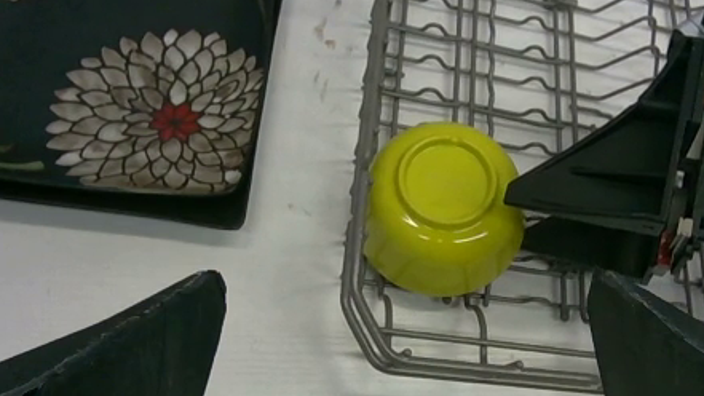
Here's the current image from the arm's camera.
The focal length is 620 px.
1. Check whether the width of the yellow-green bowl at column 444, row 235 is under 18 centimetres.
yes
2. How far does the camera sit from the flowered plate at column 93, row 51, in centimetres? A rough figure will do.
approx. 39 centimetres
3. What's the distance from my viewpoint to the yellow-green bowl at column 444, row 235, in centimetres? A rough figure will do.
approx. 35 centimetres
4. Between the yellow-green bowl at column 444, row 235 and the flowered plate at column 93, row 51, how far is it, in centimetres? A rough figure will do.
approx. 25 centimetres
